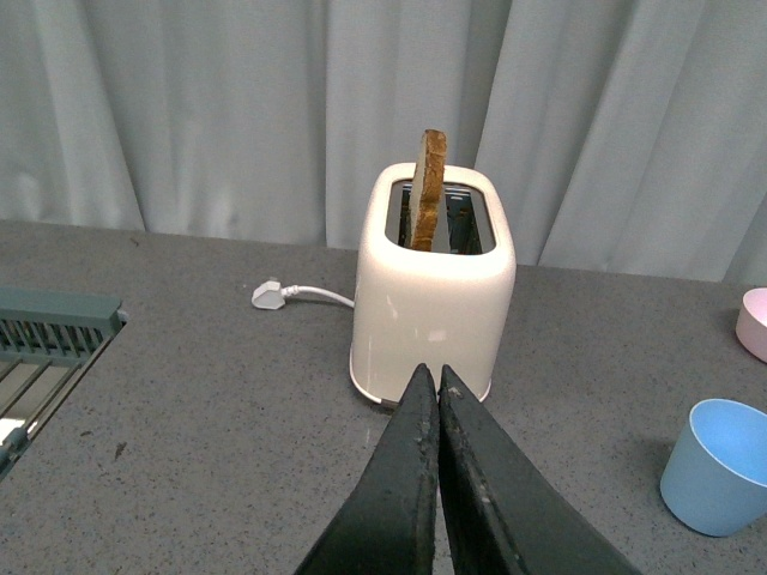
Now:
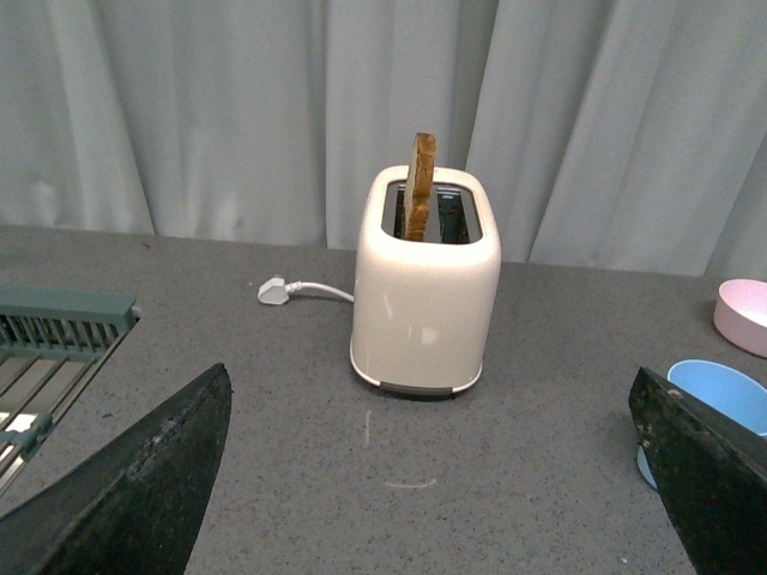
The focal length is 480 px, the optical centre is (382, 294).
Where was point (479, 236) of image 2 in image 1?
[492, 245]
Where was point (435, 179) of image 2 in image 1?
[444, 179]
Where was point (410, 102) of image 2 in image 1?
[416, 94]
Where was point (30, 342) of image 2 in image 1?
[10, 345]
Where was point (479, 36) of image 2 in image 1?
[493, 23]
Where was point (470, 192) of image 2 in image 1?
[481, 193]
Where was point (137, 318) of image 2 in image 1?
[123, 322]
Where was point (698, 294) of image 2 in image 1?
[718, 301]
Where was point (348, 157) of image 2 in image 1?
[349, 152]
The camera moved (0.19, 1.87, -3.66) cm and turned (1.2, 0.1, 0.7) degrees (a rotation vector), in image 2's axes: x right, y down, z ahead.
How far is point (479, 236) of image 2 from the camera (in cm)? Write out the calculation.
In image 1: (492, 245)
Lens distortion: small
Corrected for the turn = (492, 245) rotated by (-1.2, -0.1, -0.7) degrees = (490, 254)
Shift in y = 254 - 236 = 18 px
Pixels from centre = 254 - 294 = -40 px
Depth = (focal length * move down - pixels from centre * move ahead) / shift = (480 * 1.87 - (-40) * (-3.66)) / 18 = (897.6 - 146.4) / 18 = 751.2 / 18 = 41.7 cm
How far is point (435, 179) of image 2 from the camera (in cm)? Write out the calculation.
In image 1: (444, 179)
Lens distortion: small
Corrected for the turn = (444, 179) rotated by (-1.2, -0.1, -0.7) degrees = (442, 189)
Shift in y = 189 - 179 = 10 px
Pixels from centre = 189 - 294 = -105 px
Depth = (focal length * move down - pixels from centre * move ahead) / shift = (480 * 1.87 - (-105) * (-3.66)) / 10 = (897.6 - 384.3) / 10 = 513.3 / 10 = 51.3 cm
